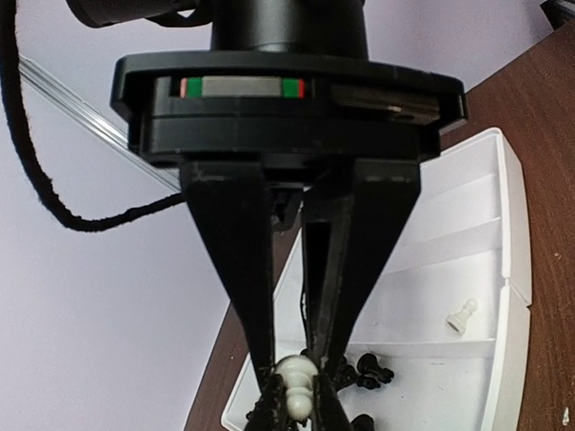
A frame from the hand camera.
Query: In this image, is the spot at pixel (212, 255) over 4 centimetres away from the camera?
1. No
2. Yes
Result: 2
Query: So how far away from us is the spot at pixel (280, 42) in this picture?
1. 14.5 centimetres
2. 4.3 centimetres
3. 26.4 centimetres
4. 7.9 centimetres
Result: 4
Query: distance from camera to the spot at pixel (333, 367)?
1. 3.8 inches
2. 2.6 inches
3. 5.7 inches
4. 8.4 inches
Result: 1
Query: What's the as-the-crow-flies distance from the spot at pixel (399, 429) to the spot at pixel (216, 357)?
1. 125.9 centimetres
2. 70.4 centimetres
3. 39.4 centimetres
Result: 3
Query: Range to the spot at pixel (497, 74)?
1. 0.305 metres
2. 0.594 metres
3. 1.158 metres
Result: 1
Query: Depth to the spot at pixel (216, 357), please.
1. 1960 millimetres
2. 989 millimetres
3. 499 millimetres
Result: 3
